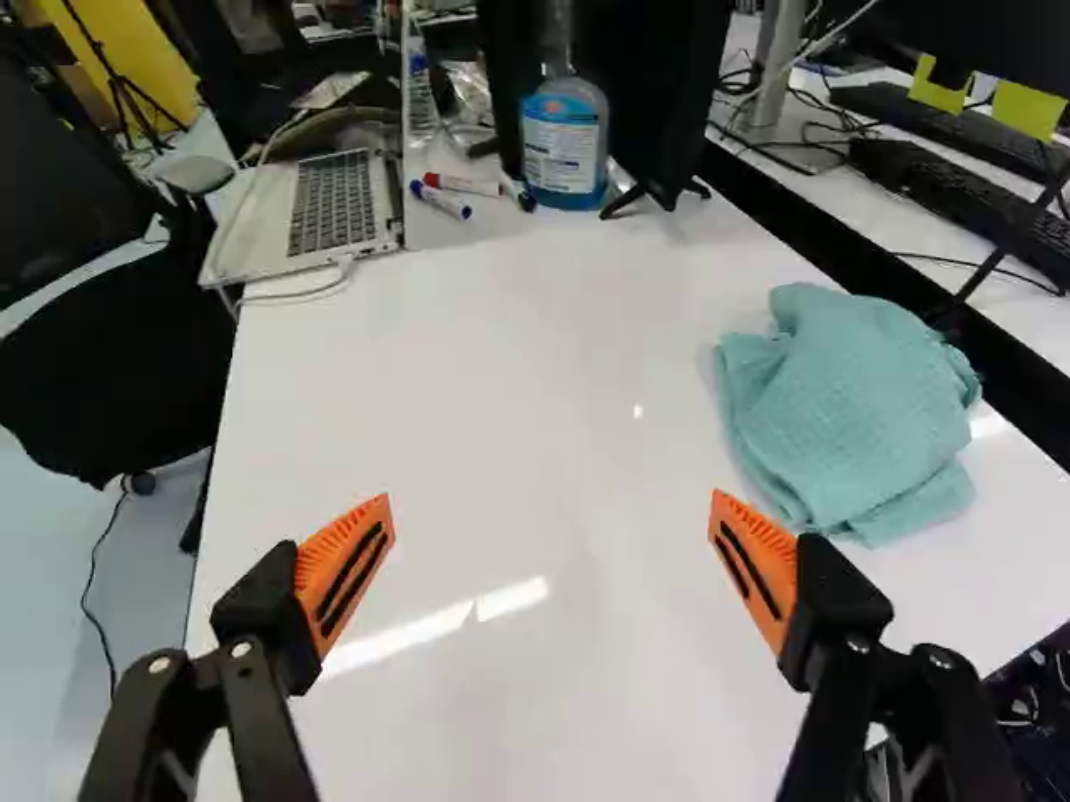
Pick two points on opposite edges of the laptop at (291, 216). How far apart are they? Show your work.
Actual size: about 21.7 cm
Edges: (231, 227), (401, 198)
Apparent size = sqrt((401 - 231)^2 + (227 - 198)^2) = 172 px
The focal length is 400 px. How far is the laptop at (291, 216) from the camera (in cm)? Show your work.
Distance = focal length * actual size / apparent size = 400 * 21.7 / 172 = 50.5 cm
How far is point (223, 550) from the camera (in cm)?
26.7
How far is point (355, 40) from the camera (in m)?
1.160
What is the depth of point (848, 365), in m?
0.287
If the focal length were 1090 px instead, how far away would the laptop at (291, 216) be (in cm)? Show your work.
Distance = focal length * actual size / apparent size = 1090 * 21.7 / 172 = 137.5 cm
